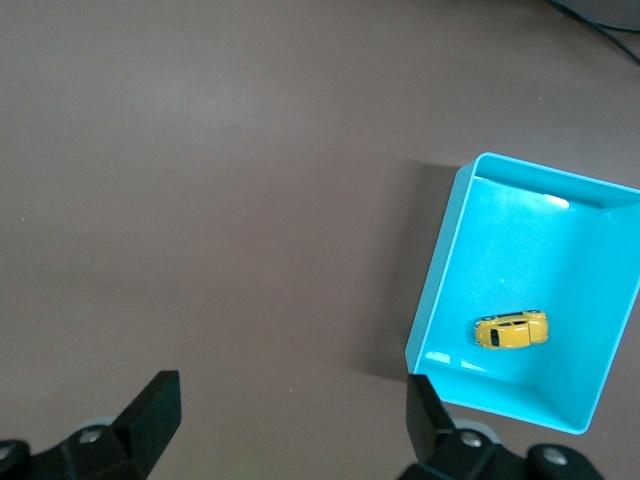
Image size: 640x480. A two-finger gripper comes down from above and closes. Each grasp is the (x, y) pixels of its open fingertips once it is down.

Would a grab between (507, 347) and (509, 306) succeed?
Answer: Yes

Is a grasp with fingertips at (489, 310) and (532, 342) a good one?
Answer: No

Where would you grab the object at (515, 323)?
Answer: [[508, 300], [509, 353]]

